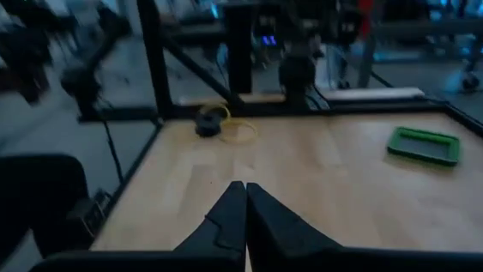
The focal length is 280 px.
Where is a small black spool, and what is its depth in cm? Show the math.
Location: (208, 120)
Edges: (196, 124), (220, 124)
Size in the image = 220 - 196 = 24 px
Physical size ~ 5.8 cm
Depth = focal length * physical size / size in the image = 280 * 5.8 / 24 = 67.7 cm
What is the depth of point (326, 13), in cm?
47.8
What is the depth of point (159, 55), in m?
0.720
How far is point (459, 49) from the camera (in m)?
2.827
